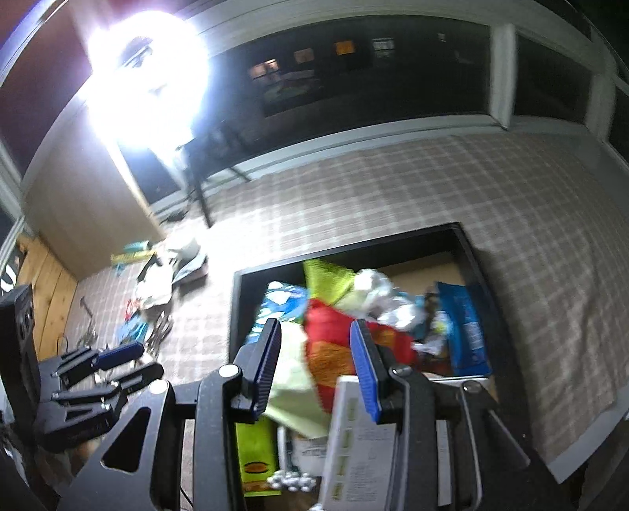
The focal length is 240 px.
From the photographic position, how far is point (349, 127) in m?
0.52

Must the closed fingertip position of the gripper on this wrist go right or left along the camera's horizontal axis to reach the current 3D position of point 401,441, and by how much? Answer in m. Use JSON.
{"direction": "right", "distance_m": 0.022}

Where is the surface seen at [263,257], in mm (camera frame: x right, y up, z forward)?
(-87, 8, 397)

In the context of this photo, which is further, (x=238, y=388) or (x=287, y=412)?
(x=287, y=412)

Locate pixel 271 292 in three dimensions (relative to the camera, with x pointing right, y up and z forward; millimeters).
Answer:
(-58, -40, 313)

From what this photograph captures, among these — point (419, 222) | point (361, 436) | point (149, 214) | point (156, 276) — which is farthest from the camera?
point (149, 214)

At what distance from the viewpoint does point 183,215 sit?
1.774 feet

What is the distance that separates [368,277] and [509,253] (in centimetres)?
24.2

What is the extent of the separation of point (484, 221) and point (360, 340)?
357 millimetres

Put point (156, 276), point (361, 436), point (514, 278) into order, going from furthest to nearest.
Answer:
1. point (156, 276)
2. point (514, 278)
3. point (361, 436)

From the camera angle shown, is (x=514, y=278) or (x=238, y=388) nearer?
(x=238, y=388)

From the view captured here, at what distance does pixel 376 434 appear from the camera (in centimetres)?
13.5

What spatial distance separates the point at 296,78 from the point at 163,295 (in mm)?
517

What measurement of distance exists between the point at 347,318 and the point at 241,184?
1.504 ft

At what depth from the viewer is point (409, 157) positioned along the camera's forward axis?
1.486 ft

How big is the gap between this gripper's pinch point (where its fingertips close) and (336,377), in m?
0.08

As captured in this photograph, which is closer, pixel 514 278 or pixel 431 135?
pixel 514 278

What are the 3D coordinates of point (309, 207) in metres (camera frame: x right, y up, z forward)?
(-0.010, 0.100, 0.435)

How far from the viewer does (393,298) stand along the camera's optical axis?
0.800 ft

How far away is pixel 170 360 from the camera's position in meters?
0.33

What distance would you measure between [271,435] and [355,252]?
9.68 inches

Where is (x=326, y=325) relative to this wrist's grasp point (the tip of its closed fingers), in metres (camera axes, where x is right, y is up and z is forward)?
(0.009, -0.018, 0.074)

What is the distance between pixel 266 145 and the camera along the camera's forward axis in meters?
0.54

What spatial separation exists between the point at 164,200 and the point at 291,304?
55.8cm

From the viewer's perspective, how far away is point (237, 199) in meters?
0.51

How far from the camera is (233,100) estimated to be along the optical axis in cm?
42.6

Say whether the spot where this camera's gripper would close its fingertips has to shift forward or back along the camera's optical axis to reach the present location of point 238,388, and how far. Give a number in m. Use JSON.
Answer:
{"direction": "back", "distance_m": 0.057}
